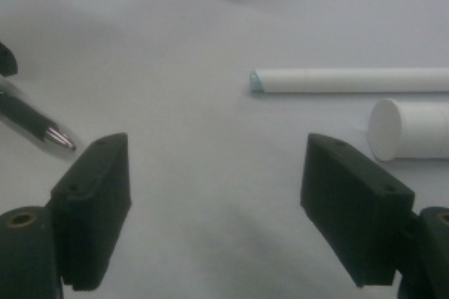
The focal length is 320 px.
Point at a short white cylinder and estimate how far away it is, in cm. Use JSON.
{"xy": [417, 130], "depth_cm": 13.1}
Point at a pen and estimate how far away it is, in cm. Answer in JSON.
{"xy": [23, 115], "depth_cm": 16.4}
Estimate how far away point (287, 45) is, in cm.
20.6
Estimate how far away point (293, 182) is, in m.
0.14
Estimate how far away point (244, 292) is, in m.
0.12
